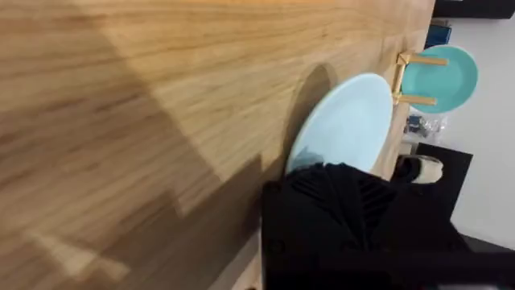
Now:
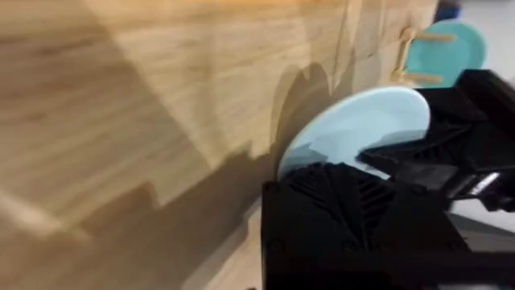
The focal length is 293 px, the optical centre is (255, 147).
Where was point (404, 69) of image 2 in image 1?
[400, 92]
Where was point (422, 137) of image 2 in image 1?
hidden
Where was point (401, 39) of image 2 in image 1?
[397, 64]
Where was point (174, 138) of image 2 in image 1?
[200, 175]
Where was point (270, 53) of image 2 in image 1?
[282, 89]
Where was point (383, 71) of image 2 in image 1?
hidden
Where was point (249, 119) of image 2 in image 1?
[264, 151]
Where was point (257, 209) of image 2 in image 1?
hidden
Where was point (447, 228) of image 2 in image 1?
on the gripper
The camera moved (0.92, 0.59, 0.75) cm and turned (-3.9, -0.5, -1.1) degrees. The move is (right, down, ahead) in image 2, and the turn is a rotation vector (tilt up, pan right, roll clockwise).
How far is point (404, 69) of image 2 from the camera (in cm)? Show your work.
Match in image 1: (400, 92)
Lens distortion: small
With the camera's turn undone = (400, 92) rotated by (3.9, 0.5, 1.1) degrees = (407, 74)
Parallax in y = 74 − 69 = 5 px, too small to triangulate
Depth by eye ≈ 51.4 cm
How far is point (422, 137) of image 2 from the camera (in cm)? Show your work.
Match in image 1: hidden, so can't triangulate
Depth by eye ≈ 20.7 cm
